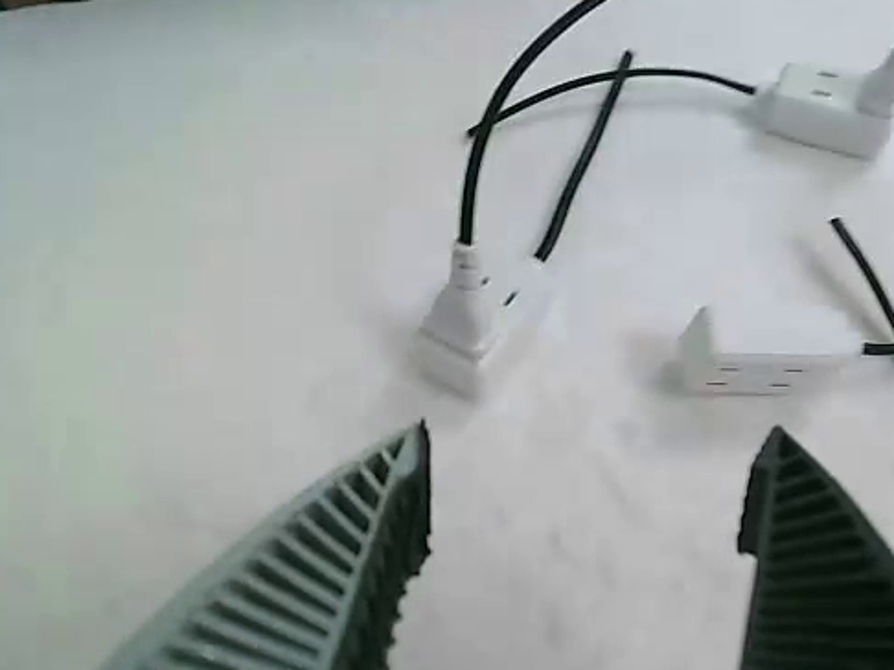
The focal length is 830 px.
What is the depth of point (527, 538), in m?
0.288
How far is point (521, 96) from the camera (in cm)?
42.1
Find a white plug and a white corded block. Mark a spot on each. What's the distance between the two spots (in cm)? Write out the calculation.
White plug: pixel (481, 324), depth: about 31.2 cm
White corded block: pixel (738, 352), depth: about 30.3 cm
Gap in the image plane: about 9.4 cm
Depth gap = 31.2 - 30.3 = 0.9 cm
Straight-line distance = sqrt(gap in the image plane^2 + depth gap^2) = sqrt(9.4^2 + 0.9^2) = 9.4 cm
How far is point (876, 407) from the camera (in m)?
0.305
